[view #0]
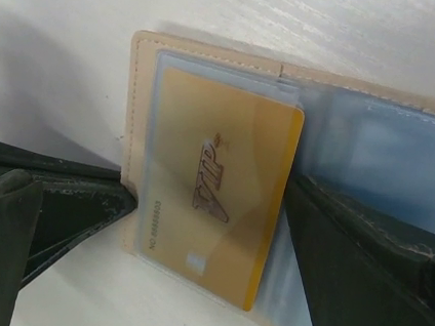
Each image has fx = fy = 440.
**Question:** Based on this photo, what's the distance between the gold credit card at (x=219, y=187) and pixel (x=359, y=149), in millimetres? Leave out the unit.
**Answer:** 50

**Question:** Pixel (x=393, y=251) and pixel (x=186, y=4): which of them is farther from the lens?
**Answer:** pixel (x=186, y=4)

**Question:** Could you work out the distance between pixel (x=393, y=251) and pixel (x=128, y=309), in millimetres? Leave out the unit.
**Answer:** 166

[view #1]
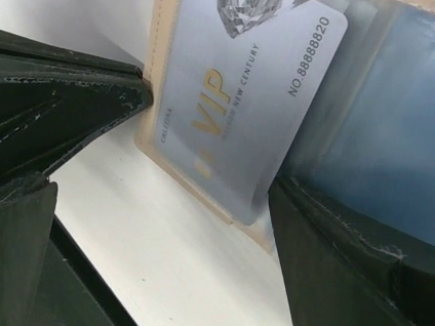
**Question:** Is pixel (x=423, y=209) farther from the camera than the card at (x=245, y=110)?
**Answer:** No.

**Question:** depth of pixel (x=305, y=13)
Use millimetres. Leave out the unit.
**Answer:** 122

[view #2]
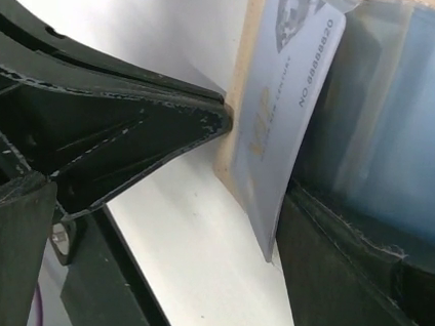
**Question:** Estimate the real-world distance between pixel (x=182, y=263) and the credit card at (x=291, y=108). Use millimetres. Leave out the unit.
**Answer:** 141

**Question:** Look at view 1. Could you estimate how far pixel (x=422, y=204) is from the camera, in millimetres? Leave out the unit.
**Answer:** 125

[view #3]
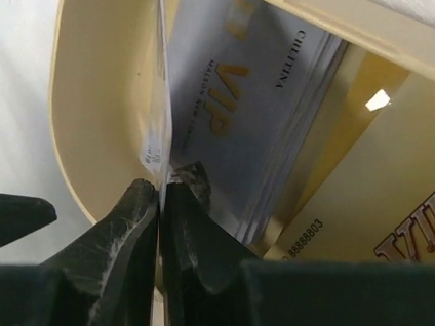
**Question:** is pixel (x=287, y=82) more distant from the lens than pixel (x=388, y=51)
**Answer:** Yes.

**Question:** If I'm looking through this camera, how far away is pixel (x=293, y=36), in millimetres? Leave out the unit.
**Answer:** 119

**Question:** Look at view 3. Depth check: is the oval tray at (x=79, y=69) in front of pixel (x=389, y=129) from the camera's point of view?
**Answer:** No.

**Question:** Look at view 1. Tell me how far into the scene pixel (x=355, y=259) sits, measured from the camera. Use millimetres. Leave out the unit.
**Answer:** 88

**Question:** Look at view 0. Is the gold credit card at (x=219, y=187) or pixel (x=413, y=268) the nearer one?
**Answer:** pixel (x=413, y=268)

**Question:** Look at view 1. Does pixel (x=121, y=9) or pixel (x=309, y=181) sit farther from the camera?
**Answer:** pixel (x=121, y=9)

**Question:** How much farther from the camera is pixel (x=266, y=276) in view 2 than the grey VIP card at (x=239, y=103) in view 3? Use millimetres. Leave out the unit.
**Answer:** 63

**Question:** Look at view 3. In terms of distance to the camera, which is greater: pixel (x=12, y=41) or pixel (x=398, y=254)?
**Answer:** pixel (x=12, y=41)

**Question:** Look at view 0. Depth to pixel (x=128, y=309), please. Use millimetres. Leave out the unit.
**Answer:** 223

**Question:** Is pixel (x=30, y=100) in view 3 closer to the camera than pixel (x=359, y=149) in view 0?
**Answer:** No.

